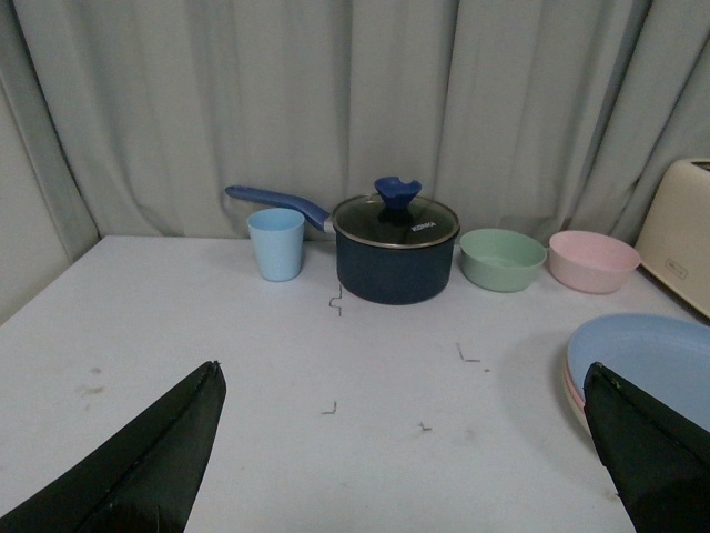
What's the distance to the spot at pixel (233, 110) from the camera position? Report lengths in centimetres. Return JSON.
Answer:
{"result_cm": 59.5}
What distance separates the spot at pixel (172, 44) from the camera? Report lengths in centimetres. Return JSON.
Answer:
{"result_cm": 53.9}
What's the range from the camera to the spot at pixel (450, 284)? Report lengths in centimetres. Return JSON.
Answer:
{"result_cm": 62.5}
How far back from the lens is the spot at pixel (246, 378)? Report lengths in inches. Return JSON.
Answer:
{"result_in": 18.4}
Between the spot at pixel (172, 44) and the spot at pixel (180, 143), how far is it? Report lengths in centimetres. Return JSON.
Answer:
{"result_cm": 12.6}
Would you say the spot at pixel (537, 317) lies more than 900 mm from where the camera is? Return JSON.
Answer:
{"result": false}
